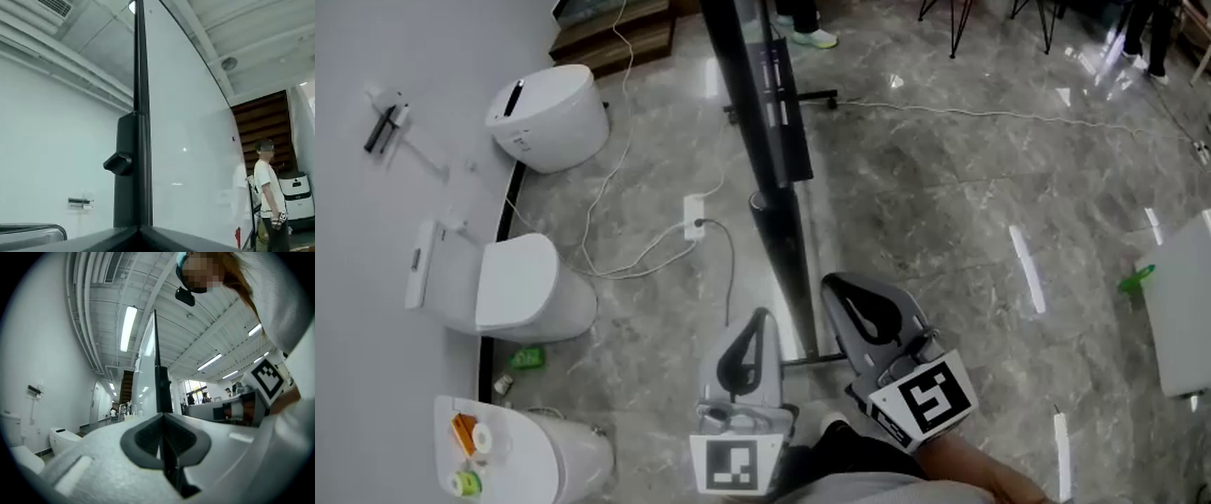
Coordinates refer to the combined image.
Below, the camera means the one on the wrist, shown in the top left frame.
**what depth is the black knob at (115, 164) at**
0.14 m

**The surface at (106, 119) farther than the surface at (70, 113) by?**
0.47 m

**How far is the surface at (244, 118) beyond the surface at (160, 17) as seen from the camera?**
2.55 m

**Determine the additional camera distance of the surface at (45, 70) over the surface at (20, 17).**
0.49 m

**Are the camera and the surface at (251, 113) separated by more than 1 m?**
Yes

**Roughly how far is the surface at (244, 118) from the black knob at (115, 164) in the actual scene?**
3.30 m

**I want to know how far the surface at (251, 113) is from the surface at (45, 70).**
3.34 m

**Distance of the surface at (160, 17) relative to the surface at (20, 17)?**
1.56 m

